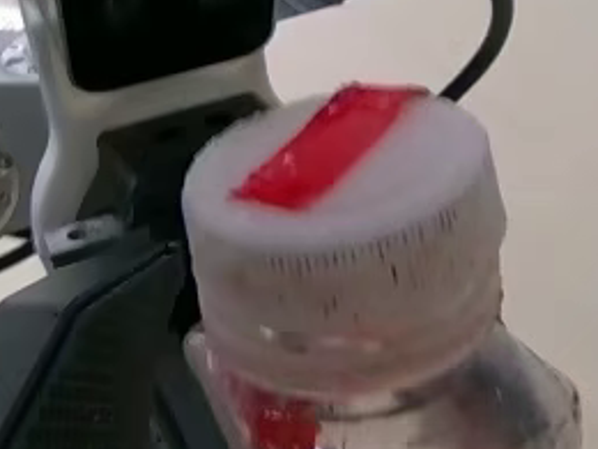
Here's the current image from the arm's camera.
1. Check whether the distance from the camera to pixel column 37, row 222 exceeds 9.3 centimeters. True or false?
true
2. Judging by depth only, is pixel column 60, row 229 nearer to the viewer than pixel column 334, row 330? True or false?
false
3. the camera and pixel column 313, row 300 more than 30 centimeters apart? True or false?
false
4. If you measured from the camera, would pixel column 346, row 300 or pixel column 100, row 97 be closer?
pixel column 346, row 300
